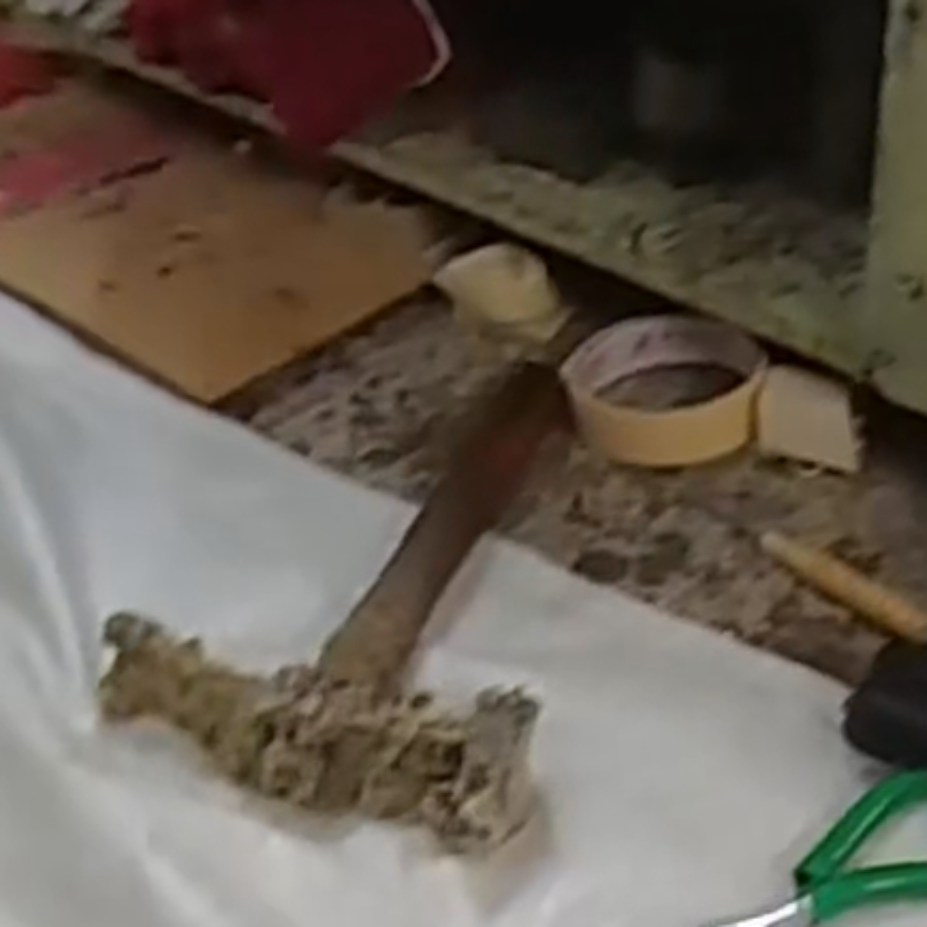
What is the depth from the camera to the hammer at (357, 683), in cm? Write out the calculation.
Edges: (508, 369), (508, 839)
Real size parallel to the image plane ≈ 16.7 cm
Apparent size = 839 - 369 = 470 px
Focal length ≈ 1510 px
Distance from the camera = focal length · real size / apparent size = 1510 · 16.7 / 470 = 53.7 cm
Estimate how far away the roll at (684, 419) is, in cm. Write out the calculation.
Edges: (559, 375), (764, 375)
Real size parallel to the image plane ≈ 8.7 cm
Apparent size = 764 - 559 = 205 px
Distance from the camera = focal length · real size / apparent size = 1510 · 8.7 / 205 = 64.1 cm
